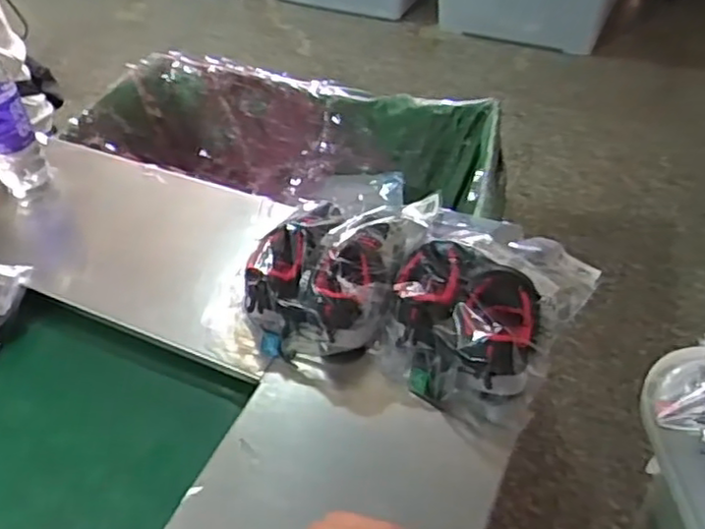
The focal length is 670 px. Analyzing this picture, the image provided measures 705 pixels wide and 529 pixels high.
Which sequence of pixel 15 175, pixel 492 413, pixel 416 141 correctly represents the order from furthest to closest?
pixel 416 141 → pixel 15 175 → pixel 492 413

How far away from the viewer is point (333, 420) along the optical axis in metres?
0.630

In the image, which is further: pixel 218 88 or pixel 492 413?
pixel 218 88

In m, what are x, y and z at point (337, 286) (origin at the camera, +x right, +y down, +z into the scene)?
(-0.014, 0.021, 0.640)

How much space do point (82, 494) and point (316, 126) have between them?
81.4 cm

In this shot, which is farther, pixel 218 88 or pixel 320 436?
pixel 218 88

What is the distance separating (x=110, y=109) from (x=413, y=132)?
565 millimetres

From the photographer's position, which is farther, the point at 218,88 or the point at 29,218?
the point at 218,88

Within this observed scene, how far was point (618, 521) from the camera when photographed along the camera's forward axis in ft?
4.280

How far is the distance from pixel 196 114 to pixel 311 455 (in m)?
0.900

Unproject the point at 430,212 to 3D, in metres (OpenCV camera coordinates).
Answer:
(0.082, -0.055, 0.718)

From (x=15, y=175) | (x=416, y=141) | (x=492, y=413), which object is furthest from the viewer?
(x=416, y=141)

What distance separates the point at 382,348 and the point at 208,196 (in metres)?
0.361

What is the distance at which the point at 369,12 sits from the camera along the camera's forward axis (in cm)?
273.4

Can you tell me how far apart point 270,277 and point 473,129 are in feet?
2.022

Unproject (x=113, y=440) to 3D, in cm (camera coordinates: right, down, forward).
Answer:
(-23.3, 17.1, 65.1)

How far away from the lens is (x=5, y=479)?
635 millimetres

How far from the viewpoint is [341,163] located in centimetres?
131.2

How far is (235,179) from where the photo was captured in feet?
4.454

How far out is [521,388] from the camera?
24.52 inches

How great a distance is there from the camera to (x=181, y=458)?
61.6cm

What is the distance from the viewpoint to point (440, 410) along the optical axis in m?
0.617

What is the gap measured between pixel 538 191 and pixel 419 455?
53.95 inches
